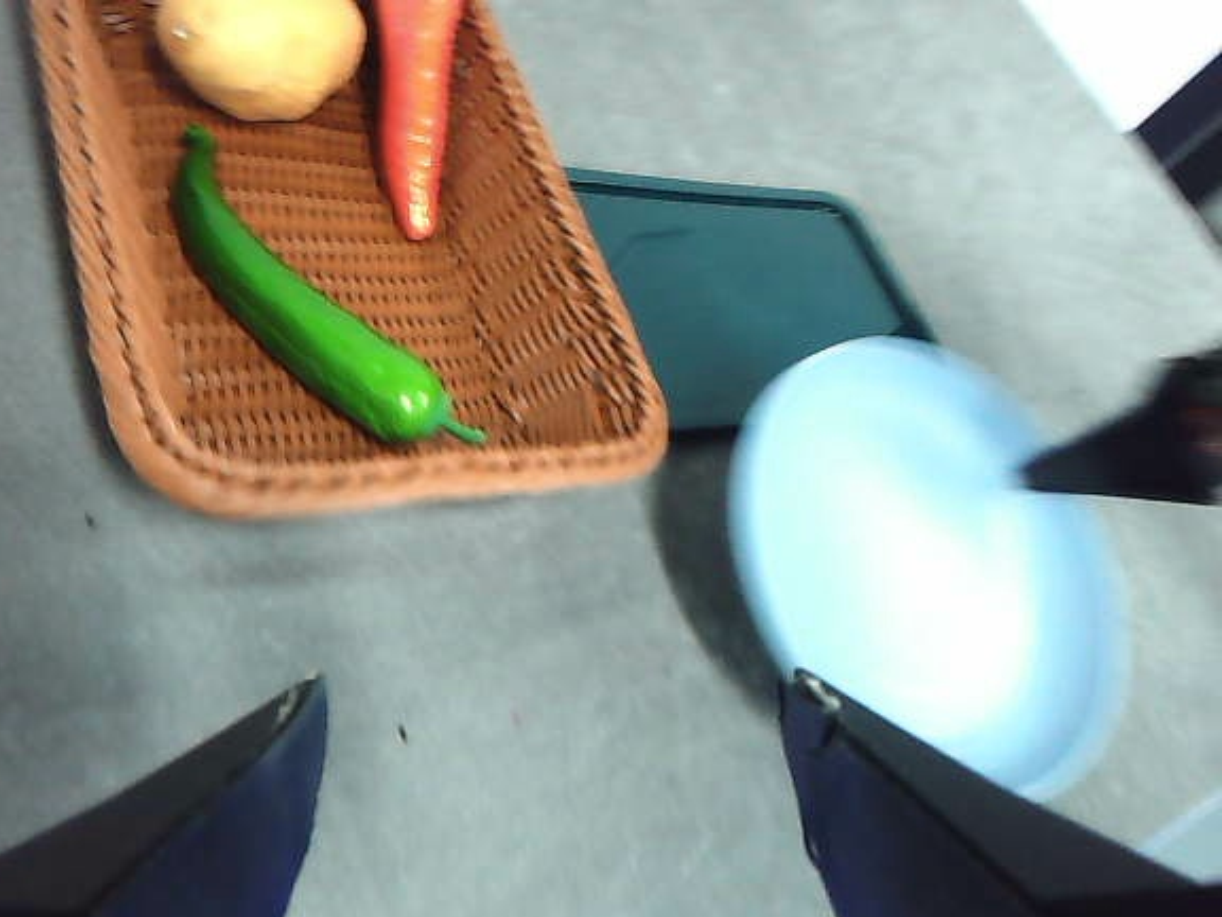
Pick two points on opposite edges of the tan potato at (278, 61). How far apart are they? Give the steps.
Physical size ≈ 7.7 cm
Edges: (168, 61), (359, 61)
Size in pixels = 359 - 168 = 191 px
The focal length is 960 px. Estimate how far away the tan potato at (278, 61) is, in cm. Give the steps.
Depth = focal length * physical size / size in pixels = 960 * 7.7 / 191 = 38.7 cm
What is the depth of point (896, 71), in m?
0.769
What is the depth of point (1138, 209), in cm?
85.9
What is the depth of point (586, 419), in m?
0.376
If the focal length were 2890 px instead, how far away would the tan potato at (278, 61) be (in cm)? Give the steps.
Depth = focal length * physical size / size in pixels = 2890 * 7.7 / 191 = 116.5 cm
